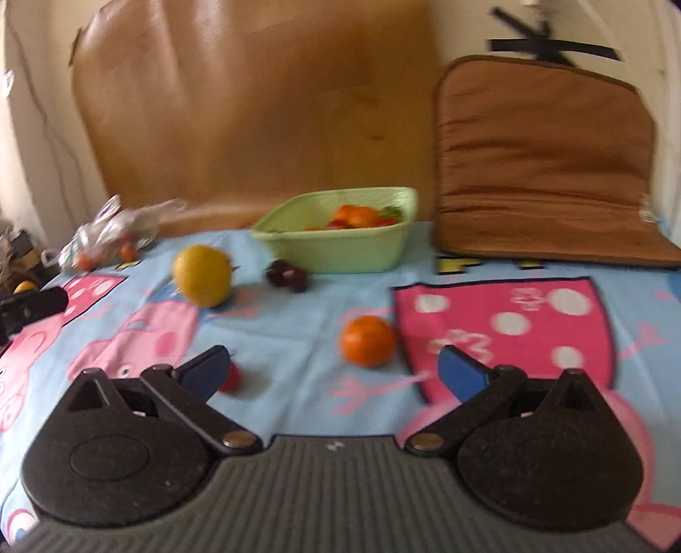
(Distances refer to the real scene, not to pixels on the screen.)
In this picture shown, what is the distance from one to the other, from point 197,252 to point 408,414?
0.236m

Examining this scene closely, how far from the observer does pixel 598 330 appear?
0.608 feet

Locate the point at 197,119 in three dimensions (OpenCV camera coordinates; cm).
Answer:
(-23.4, -26.6, 47.1)

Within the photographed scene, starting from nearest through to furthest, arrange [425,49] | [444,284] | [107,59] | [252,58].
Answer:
[444,284] → [425,49] → [252,58] → [107,59]

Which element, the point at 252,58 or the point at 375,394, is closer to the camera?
the point at 375,394

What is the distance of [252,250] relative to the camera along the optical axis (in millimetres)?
424

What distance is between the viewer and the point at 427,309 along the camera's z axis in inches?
10.16

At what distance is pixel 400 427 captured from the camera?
169 millimetres

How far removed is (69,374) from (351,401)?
0.302 m

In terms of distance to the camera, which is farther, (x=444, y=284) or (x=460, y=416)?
(x=444, y=284)

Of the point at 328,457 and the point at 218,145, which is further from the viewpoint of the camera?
the point at 218,145

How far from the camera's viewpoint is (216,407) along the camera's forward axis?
0.663 ft

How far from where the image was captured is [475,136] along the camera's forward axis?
36.8 cm

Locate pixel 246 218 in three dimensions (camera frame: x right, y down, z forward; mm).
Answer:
(-150, -96, 540)

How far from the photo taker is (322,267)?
330 millimetres

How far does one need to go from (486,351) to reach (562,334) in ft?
0.225

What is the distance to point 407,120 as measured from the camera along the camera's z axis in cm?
40.0

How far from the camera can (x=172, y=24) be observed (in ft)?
1.209

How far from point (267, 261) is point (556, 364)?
0.328m

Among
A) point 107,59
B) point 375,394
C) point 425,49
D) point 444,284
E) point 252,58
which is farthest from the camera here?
point 107,59

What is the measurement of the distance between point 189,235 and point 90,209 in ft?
1.460

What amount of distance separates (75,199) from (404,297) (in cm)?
89.0

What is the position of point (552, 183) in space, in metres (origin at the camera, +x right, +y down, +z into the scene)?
(0.311, -0.126, 0.358)
